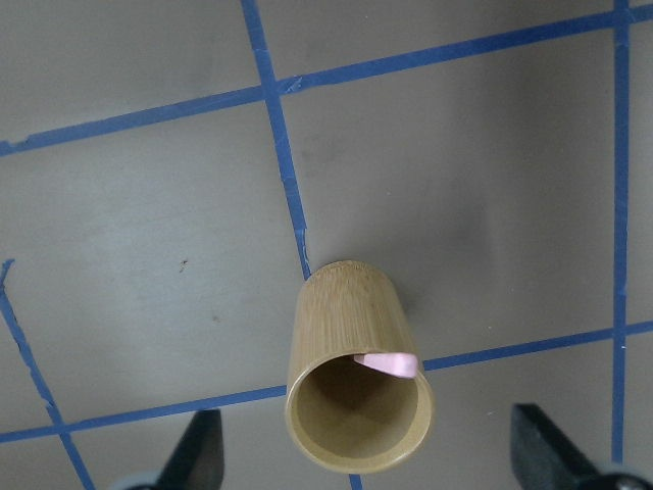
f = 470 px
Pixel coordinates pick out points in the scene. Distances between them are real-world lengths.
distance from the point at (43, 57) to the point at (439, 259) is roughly 311 millimeters
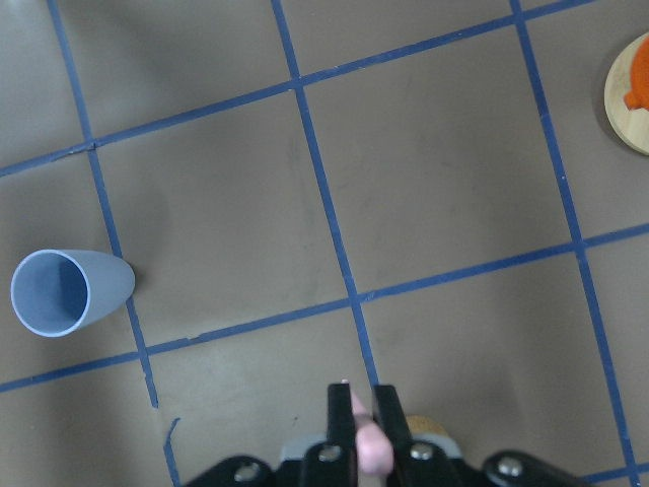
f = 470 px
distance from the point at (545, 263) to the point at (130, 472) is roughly 510 millimeters
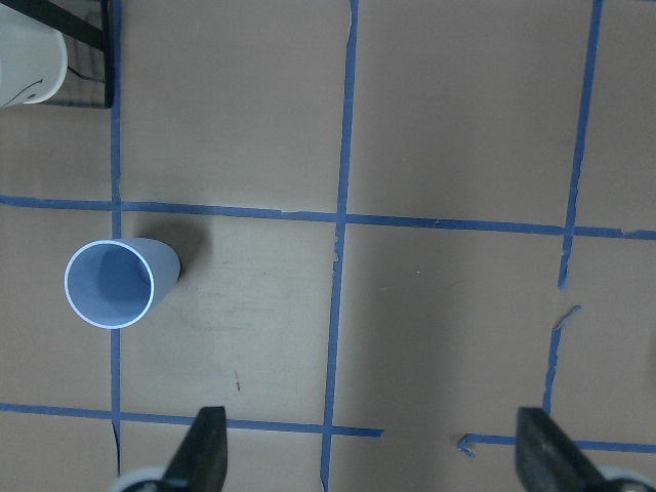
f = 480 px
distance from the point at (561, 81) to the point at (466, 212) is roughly 161 millimeters
